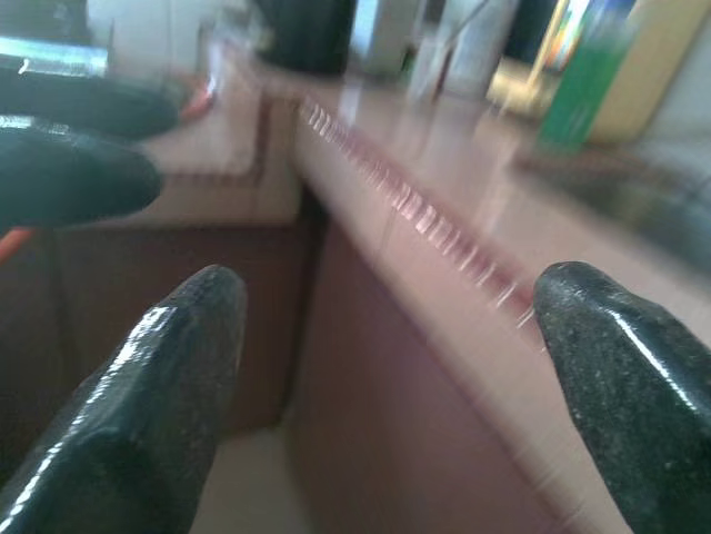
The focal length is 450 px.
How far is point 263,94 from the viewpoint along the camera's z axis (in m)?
0.579

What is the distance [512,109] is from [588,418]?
2.563 ft

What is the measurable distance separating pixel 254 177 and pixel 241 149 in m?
0.070

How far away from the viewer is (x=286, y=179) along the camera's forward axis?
0.635m

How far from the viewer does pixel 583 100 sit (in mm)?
559

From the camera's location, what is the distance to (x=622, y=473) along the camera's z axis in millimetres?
71

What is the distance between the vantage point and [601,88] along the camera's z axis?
55.0 centimetres

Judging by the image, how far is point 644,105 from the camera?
26.14 inches

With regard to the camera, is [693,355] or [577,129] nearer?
[693,355]

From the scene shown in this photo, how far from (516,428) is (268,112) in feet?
1.589

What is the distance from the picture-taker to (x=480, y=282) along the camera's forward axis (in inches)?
11.55

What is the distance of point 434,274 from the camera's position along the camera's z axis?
319mm

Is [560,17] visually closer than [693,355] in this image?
No

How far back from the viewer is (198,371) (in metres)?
0.072

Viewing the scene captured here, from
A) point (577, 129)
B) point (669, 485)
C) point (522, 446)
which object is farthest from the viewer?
point (577, 129)

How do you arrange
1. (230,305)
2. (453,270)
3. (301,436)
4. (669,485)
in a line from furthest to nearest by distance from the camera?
(301,436) → (453,270) → (230,305) → (669,485)

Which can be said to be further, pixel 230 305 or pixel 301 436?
pixel 301 436

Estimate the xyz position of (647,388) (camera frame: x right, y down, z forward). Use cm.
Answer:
(4.2, 1.8, 6.5)

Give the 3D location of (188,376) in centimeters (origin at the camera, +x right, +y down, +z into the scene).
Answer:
(-2.5, 1.7, 6.8)

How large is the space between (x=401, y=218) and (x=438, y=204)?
4.3 centimetres

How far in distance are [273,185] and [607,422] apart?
1.963ft

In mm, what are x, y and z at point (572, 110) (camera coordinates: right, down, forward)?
(277, -193, 568)
